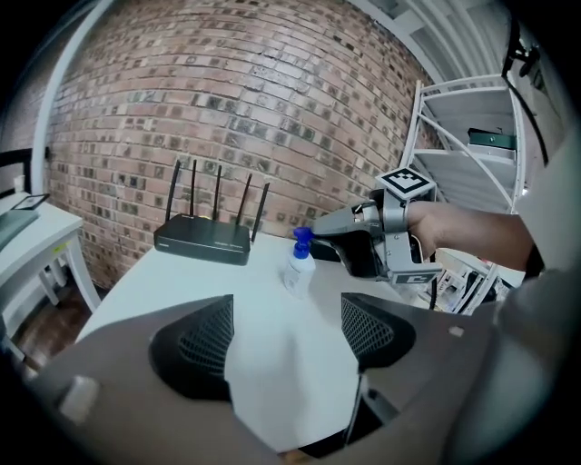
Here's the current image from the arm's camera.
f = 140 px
The estimated depth of the white table seen at [227, 286] from the camera is 10 inches.
The estimated depth of the surface at [239, 197] from the camera is 20 inches.
The estimated depth of the router seen at [202, 243] from the camera is 11 inches.
